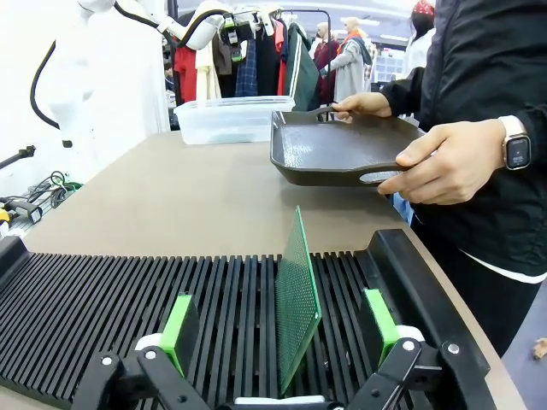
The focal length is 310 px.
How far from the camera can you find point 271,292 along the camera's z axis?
0.877 feet

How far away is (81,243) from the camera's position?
13.95 inches

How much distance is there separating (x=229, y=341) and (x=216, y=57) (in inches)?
71.65

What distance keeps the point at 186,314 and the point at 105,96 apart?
6.799 feet

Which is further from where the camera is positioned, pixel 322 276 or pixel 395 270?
pixel 322 276

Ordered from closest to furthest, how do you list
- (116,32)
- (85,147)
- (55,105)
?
(55,105) < (85,147) < (116,32)

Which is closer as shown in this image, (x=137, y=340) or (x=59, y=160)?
(x=137, y=340)

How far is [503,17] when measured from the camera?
0.266 metres

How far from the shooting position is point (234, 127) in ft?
2.573

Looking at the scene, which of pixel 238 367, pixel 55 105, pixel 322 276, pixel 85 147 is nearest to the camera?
pixel 238 367

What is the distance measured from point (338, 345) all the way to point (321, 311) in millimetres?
41

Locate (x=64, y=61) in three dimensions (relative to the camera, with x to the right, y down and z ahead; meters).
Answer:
(-0.657, -0.475, 0.728)

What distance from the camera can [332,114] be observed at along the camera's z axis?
63.9cm

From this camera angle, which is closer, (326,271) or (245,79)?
(326,271)

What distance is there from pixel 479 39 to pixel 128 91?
1.939 meters

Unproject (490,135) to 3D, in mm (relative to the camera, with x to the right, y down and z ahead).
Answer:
(234, -83, 270)

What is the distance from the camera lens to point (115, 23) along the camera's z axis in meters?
1.518

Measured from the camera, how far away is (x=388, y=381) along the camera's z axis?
0.252 ft

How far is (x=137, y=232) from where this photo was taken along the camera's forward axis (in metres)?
0.383

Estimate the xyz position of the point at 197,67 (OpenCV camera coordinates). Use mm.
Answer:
(-462, -873, 1682)

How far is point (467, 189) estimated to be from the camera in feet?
0.925

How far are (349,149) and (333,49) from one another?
2.891 metres

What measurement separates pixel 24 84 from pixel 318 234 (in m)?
1.651
